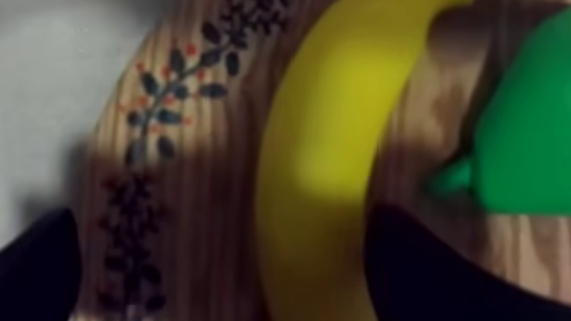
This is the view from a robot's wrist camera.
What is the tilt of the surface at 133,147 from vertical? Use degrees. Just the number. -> 84
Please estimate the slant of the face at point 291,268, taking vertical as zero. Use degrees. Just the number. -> 74
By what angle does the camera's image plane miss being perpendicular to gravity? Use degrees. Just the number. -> 7
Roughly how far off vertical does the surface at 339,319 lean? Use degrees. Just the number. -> 73
